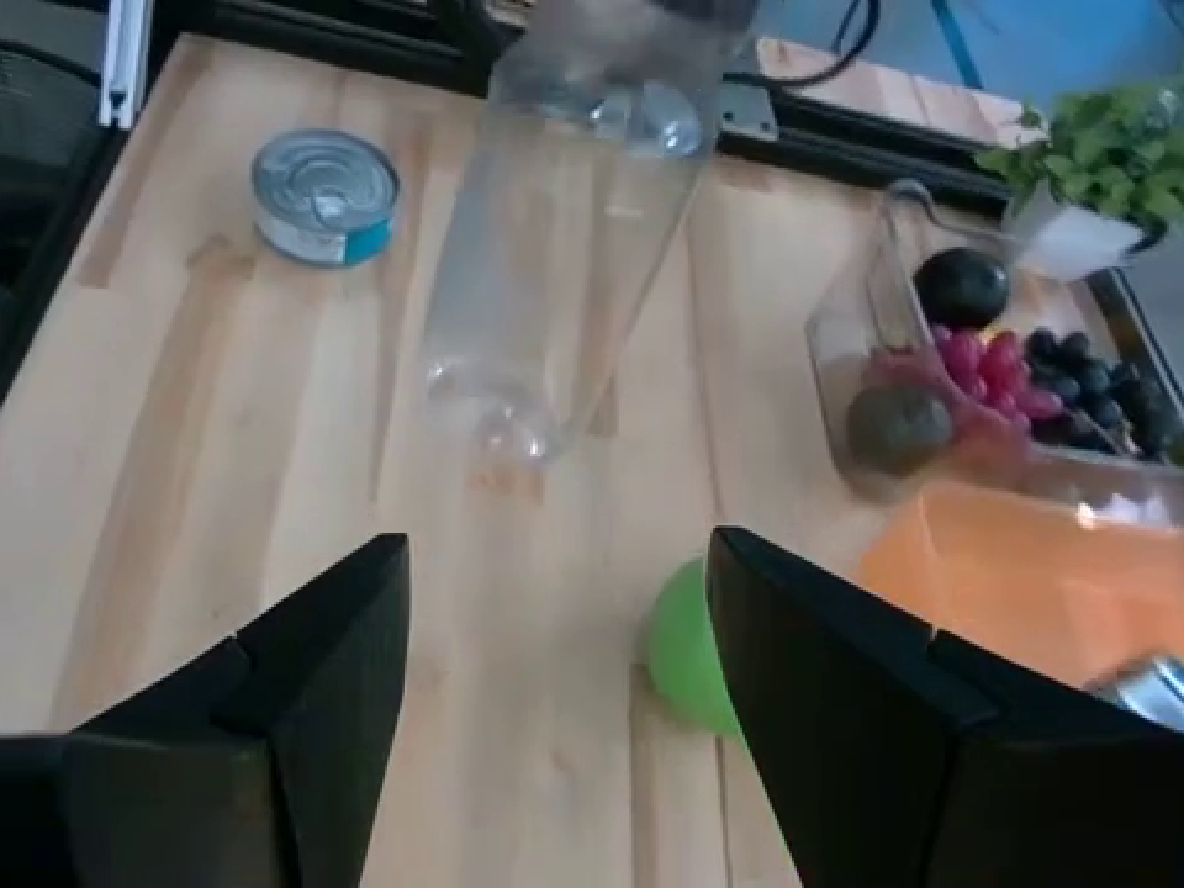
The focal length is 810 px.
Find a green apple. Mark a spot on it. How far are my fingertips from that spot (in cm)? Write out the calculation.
Where the fingertips would meet: at (580, 574), depth: about 10.9 cm
Green apple: at (684, 654), depth: about 34.1 cm
Forward = object depth - fingertip depth = 34.1 - 10.9 = 23.2 cm
Right of the fingertips: about 6.7 cm
Down from the fingertips: about 7.4 cm
Distance = sqrt(forward^2 + right^2 + down^2) = sqrt(23.2^2 + 6.7^2 + 7.4^2) = 25.3 cm
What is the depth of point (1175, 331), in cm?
56.0
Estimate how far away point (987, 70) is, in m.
2.603
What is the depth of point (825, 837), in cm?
7.8
